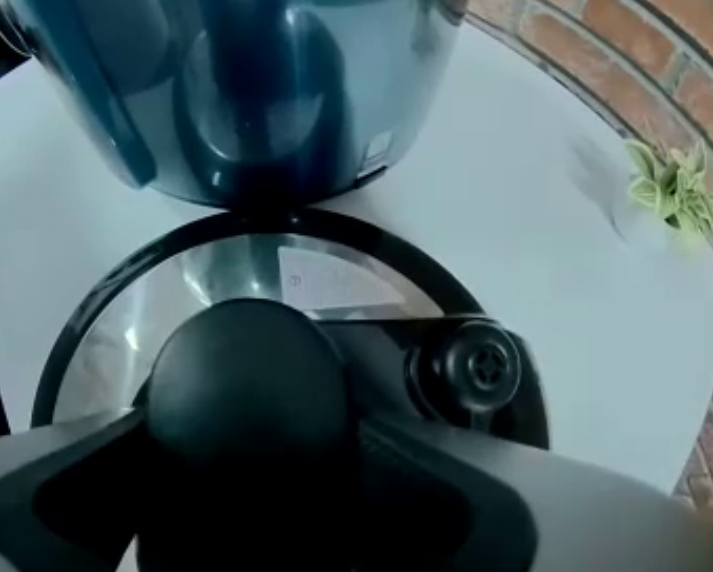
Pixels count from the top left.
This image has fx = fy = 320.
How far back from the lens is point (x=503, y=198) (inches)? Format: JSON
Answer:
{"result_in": 9.5}
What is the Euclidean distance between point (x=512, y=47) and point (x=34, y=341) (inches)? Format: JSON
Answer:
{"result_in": 21.7}
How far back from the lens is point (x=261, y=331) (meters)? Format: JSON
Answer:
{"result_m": 0.097}
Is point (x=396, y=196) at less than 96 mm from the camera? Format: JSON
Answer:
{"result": false}
